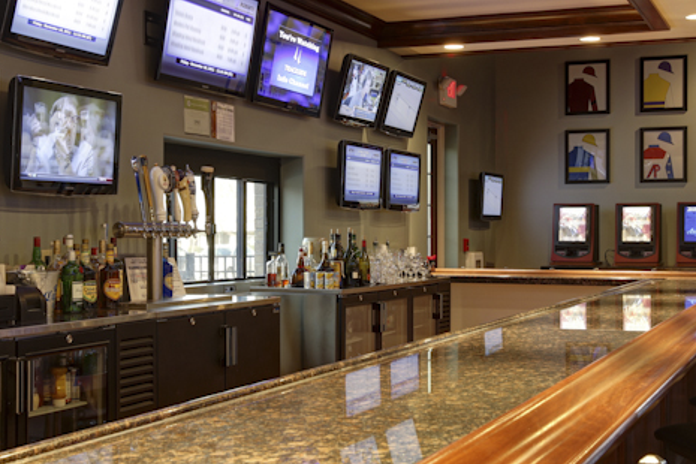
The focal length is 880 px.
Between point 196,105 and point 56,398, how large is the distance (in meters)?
2.09

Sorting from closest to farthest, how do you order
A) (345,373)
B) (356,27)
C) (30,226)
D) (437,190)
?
(345,373) → (30,226) → (356,27) → (437,190)

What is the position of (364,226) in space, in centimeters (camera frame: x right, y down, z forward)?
(13, -4, 677)

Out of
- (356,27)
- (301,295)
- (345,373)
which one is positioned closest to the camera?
(345,373)

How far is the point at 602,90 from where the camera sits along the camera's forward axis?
30.6 feet

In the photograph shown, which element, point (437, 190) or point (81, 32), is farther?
point (437, 190)

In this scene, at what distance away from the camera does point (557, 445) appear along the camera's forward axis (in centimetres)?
128

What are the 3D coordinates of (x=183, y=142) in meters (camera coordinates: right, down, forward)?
(-0.91, -0.49, 4.87)

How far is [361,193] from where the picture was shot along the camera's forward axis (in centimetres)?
648

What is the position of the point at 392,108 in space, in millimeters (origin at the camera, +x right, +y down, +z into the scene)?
(349, -963, 6873)

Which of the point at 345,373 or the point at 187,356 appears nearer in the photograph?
the point at 345,373

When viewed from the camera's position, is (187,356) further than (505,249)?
No

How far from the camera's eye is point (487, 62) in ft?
31.4

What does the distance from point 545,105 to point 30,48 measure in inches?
271

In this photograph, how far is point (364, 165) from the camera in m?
6.48

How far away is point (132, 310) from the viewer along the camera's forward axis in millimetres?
3700

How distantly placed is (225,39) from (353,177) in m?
1.81

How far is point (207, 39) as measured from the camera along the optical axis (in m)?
4.70

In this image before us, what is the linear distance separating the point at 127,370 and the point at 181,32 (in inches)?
73.5

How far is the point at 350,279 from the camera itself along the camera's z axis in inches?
229

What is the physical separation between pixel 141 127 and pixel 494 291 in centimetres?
332

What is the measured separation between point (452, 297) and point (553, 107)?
350cm

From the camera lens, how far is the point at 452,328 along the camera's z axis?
6863 mm
